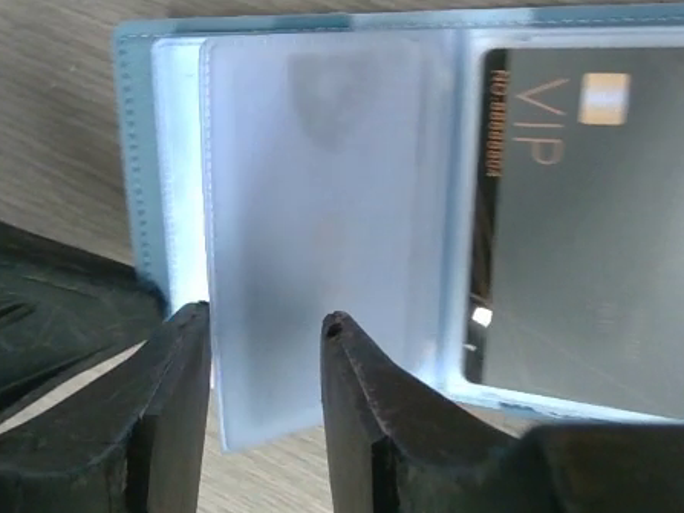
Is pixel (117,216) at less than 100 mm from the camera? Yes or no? no
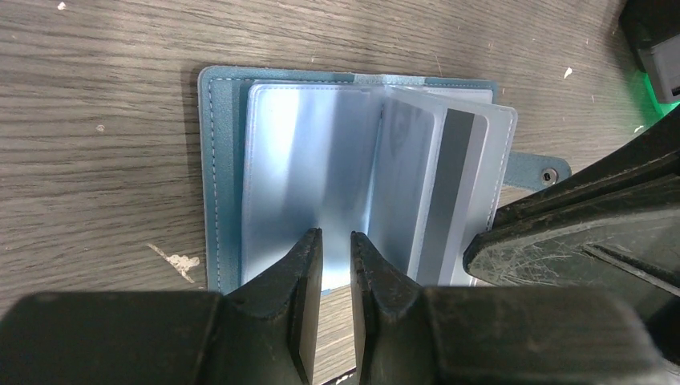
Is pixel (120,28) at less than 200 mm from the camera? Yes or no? yes
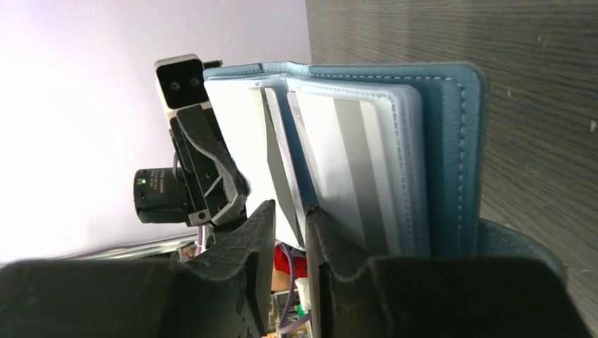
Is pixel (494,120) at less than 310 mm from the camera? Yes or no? yes
